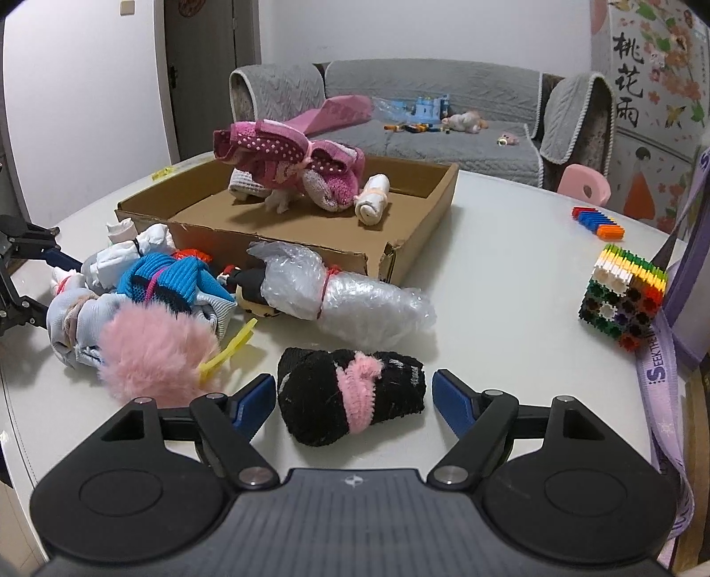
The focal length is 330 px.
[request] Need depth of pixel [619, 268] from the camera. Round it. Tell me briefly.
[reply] Roughly 15 cm.
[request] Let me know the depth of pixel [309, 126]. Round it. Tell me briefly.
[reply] Its depth is about 120 cm.
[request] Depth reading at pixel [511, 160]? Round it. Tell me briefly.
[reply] It's 92 cm away.
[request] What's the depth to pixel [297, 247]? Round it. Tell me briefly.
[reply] I'd estimate 17 cm.
